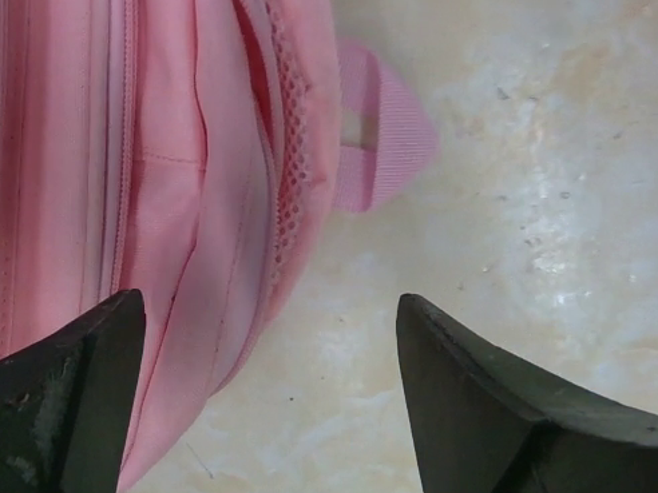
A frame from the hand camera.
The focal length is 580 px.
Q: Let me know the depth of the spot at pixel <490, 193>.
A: 23.0 centimetres
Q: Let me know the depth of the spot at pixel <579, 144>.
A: 22.9 centimetres
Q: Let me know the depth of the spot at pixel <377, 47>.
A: 21.7 centimetres
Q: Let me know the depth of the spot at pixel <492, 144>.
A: 22.7 centimetres
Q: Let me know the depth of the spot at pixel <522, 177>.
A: 23.0 centimetres
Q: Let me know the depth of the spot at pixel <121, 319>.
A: 12.4 centimetres
